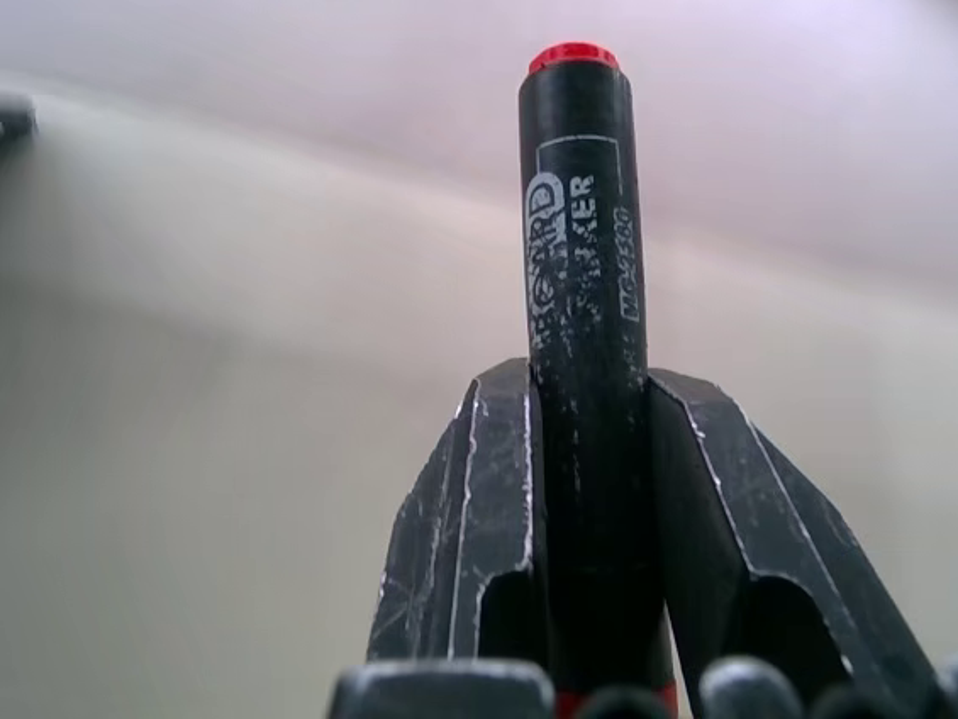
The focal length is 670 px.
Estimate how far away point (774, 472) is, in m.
0.066
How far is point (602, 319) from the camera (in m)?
0.086
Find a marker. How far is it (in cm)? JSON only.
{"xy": [580, 294], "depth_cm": 8.7}
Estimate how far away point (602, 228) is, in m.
0.090
